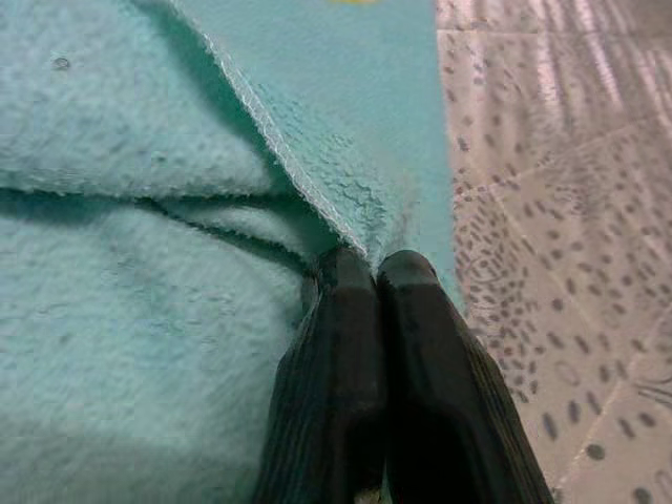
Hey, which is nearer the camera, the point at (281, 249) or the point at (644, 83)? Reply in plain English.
Of the point at (644, 83) and the point at (281, 249), the one nearer the lens is the point at (281, 249).
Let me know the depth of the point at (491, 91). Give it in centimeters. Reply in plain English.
The estimated depth of the point at (491, 91) from the camera is 23.0 cm.
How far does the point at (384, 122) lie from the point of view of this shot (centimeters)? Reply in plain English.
Relative to the camera, the point at (384, 122) sits at a depth of 16.3 cm.
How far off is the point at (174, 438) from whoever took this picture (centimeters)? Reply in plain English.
From the lens, the point at (174, 438) is about 7.7 cm away.
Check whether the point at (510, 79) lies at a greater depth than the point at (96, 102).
yes
